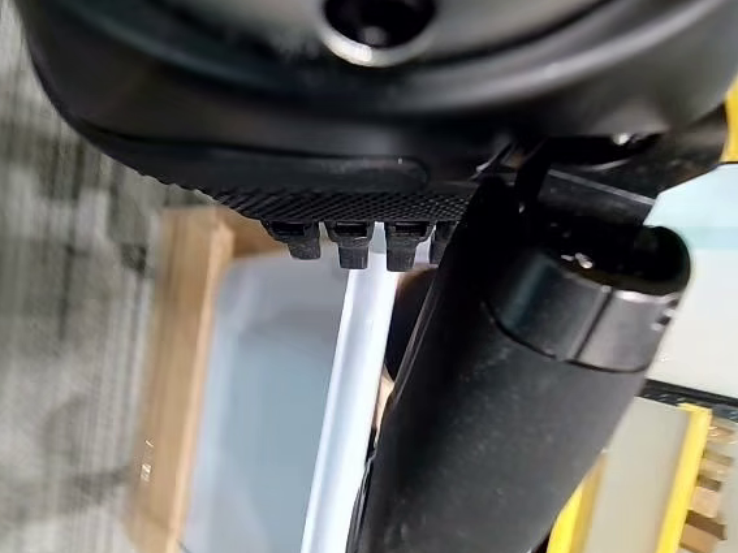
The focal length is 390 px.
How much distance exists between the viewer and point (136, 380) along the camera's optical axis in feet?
1.941

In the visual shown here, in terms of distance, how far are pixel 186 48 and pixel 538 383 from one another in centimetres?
7.1

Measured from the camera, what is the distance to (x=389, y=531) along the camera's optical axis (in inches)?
3.52

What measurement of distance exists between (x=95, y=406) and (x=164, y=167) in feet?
2.084

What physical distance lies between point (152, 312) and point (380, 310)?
45.8cm

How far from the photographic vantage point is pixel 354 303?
280mm

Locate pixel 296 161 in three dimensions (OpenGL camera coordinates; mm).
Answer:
(-11, 18, -63)

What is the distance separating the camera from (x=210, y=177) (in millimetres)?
69

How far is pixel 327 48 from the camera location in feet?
0.164

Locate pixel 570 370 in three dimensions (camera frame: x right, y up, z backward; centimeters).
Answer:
(3.4, -1.6, -6.4)

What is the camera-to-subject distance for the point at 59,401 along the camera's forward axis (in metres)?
0.530

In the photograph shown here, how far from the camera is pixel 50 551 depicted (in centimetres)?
54.1

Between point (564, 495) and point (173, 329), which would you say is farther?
point (173, 329)

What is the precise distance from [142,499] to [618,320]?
753 mm

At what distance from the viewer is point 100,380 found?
560 mm

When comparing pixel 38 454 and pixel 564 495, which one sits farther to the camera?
pixel 38 454

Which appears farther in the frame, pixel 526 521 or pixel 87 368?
pixel 87 368
